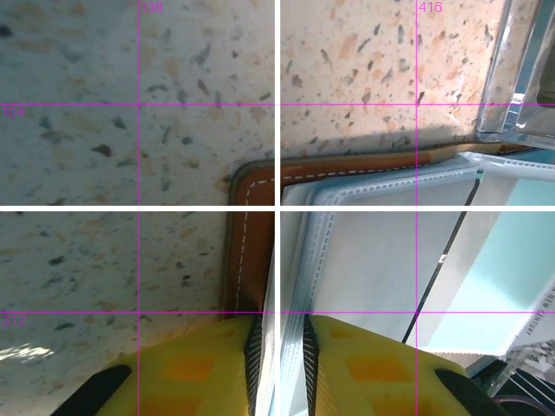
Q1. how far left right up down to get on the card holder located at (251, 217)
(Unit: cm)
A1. I'd say 0.7 cm to the left and 3.8 cm up.

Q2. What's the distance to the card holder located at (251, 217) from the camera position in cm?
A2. Estimated at 7.3 cm.

